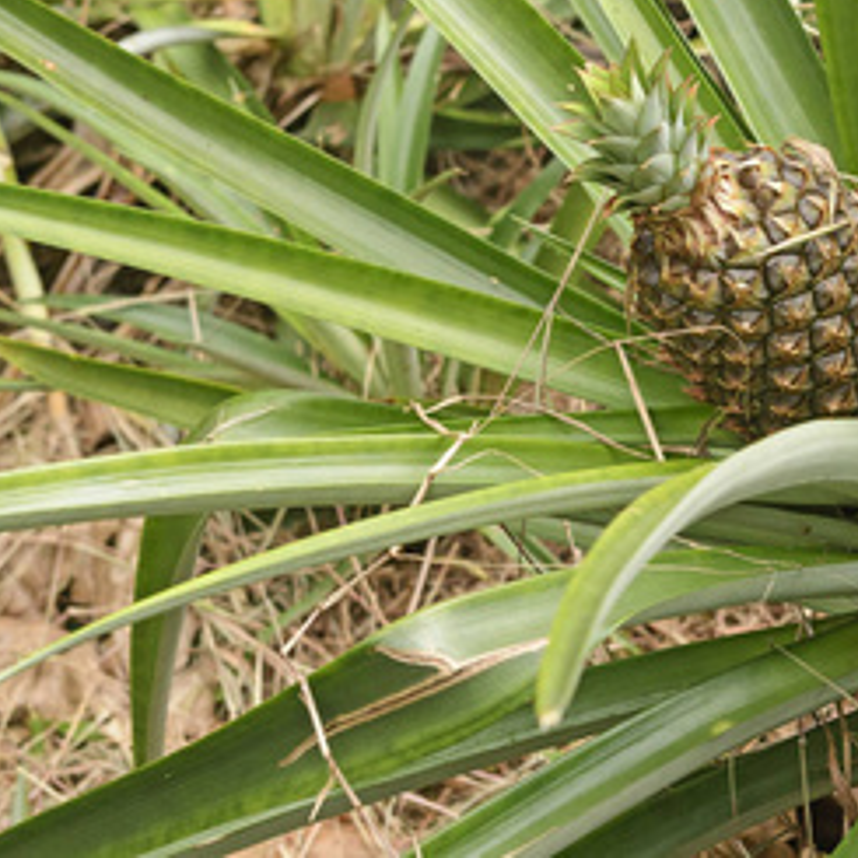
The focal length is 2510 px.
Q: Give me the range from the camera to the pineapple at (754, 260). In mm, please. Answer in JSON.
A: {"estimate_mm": 1077}
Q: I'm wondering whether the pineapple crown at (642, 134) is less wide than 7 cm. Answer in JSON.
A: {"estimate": true}
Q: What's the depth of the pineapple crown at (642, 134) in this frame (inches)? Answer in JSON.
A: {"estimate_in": 41.8}
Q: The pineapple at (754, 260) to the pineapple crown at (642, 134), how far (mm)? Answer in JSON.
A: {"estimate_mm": 73}
